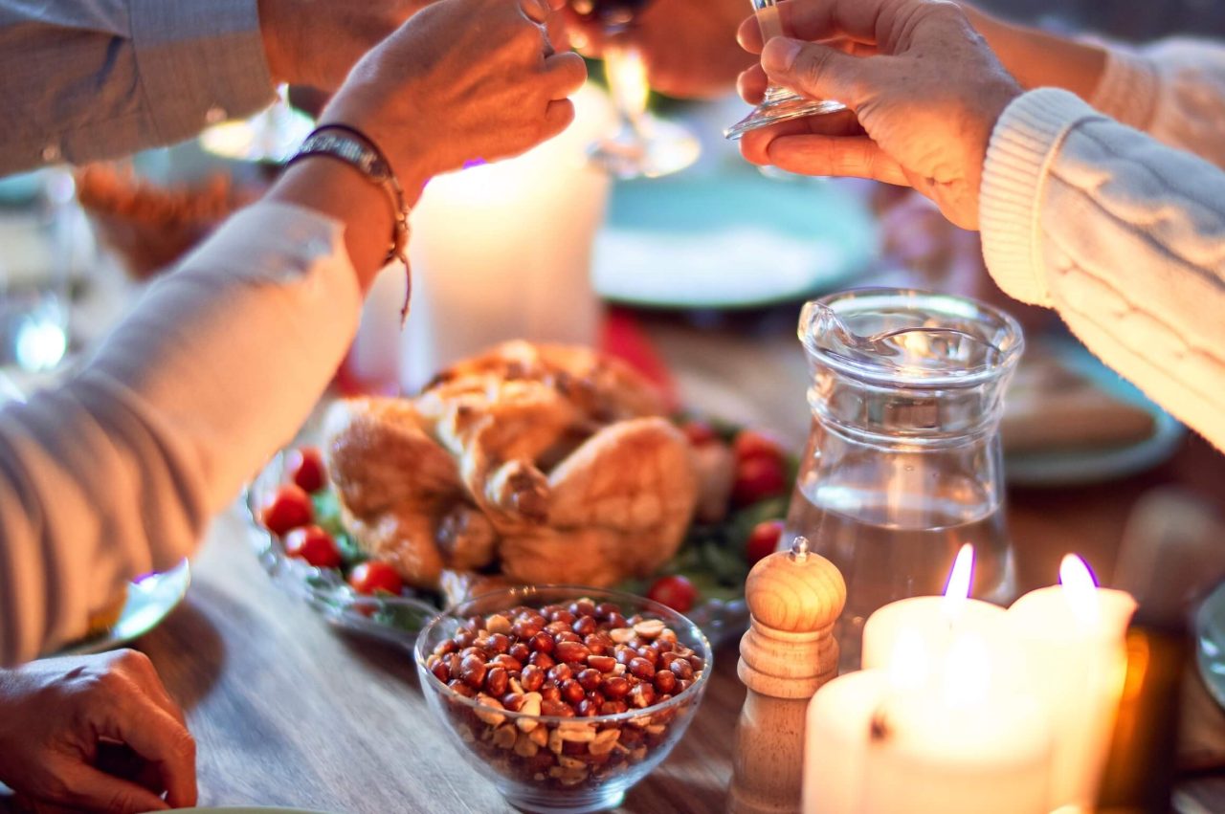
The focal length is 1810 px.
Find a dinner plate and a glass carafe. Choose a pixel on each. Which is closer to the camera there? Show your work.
Dinner plate: at (729, 240), depth: about 173.1 cm
Glass carafe: at (905, 447), depth: about 93.6 cm
Comparison: 93.6 < 173.1
Closer to the camera: glass carafe
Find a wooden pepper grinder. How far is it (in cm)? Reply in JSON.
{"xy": [782, 674], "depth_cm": 84.1}
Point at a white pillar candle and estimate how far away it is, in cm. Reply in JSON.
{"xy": [507, 251], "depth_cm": 138.5}
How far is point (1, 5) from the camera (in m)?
1.00
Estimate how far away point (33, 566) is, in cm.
77.1
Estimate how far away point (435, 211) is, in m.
1.36
